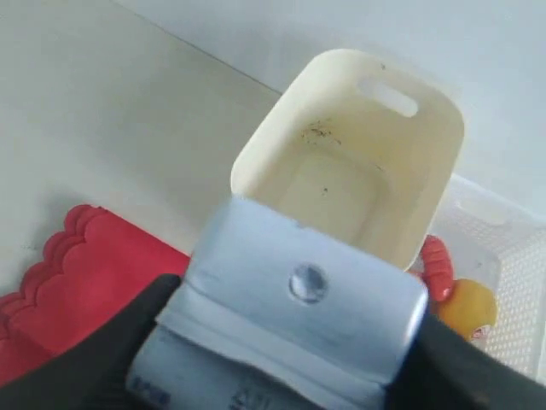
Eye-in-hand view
Pixel (210, 80) sits 604 millimeters from the camera.
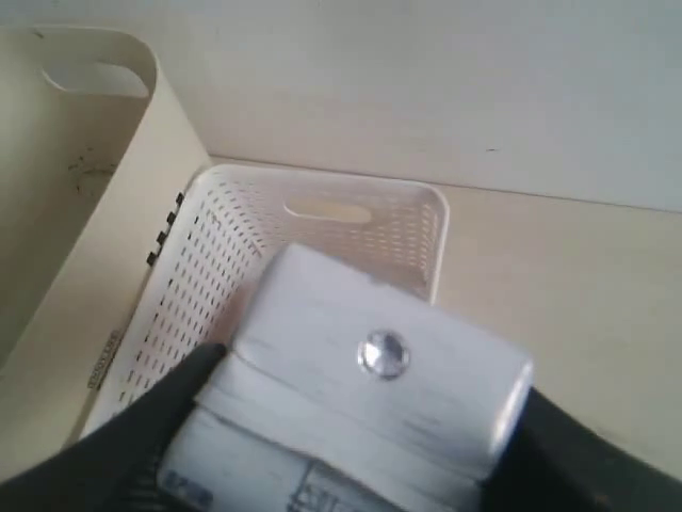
Pixel (344, 411) sits 78 millimeters from the camera.
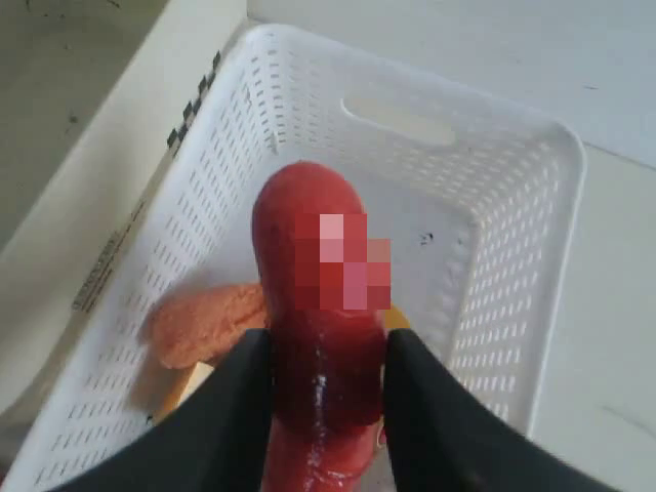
Pixel (615, 111) sits 267 millimeters from the camera.
